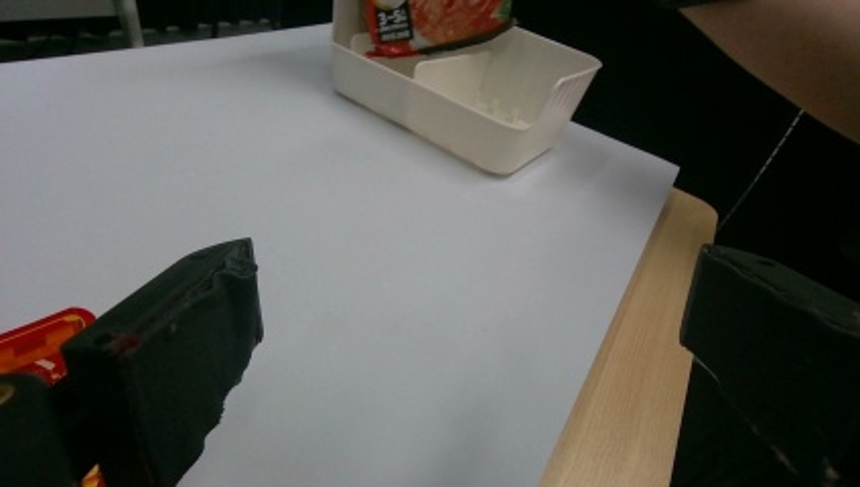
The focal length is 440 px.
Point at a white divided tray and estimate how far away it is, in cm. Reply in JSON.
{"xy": [485, 96], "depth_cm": 48.5}
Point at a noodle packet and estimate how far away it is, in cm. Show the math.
Pixel: (412, 25)
Edge pixels: (368, 28), (506, 28)
Size in pixels = 506 - 368 = 138 px
Physical size ≈ 13.0 cm
Depth = focal length * physical size / size in pixels = 440 * 13.0 / 138 = 41.4 cm
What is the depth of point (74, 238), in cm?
23.6
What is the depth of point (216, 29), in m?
2.26
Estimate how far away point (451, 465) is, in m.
0.18
